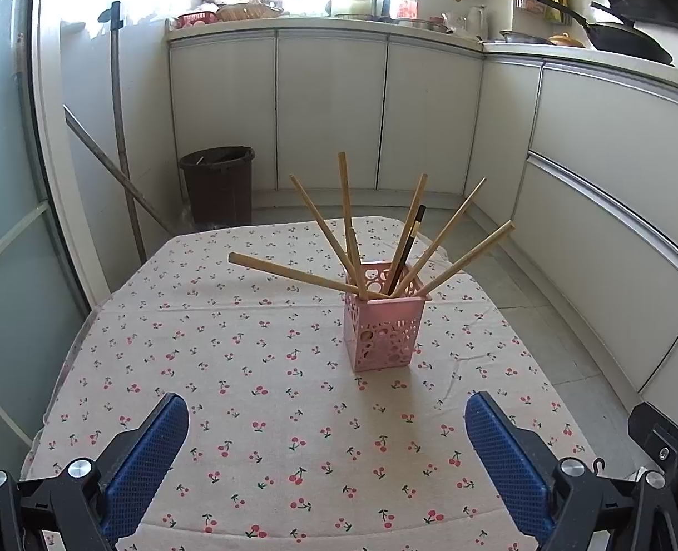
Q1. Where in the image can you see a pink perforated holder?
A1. (384, 331)

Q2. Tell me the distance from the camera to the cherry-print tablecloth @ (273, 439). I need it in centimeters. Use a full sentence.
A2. The cherry-print tablecloth @ (273, 439) appears at a camera distance of 30.0 cm.

